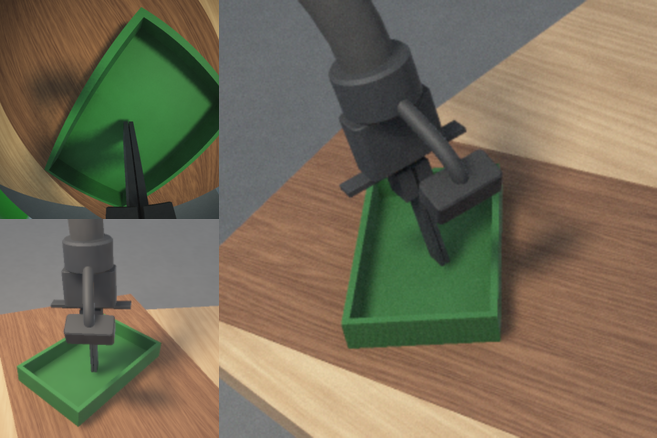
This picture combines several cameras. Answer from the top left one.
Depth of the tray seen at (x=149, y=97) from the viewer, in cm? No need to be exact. 12 centimetres
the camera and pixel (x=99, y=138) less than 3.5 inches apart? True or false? false
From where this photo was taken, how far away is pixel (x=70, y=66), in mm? 124 millimetres
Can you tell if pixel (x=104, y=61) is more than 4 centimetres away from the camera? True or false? true
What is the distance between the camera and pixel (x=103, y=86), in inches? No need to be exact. 5 inches
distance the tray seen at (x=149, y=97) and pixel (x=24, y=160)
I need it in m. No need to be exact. 0.25 metres
